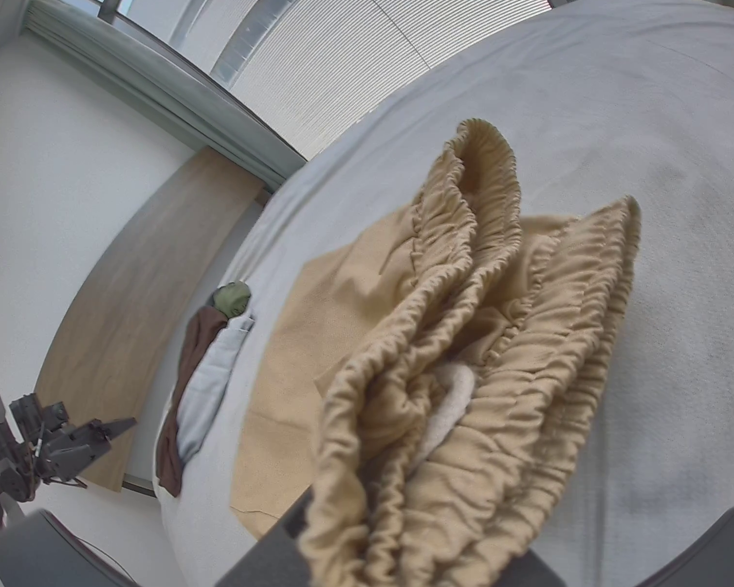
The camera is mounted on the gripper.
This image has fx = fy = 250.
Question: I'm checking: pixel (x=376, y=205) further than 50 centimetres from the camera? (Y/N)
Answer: N.

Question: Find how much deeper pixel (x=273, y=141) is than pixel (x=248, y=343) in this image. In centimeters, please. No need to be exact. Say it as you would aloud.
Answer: Seventy-four centimetres.

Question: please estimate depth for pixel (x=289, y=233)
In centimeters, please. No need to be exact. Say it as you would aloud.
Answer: Fifty-four centimetres.

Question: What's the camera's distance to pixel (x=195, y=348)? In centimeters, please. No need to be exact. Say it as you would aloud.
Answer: Forty-eight centimetres.

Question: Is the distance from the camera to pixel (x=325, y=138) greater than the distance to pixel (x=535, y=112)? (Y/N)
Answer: Y.

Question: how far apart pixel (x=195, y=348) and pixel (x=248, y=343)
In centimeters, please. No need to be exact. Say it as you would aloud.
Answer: Twenty-two centimetres.

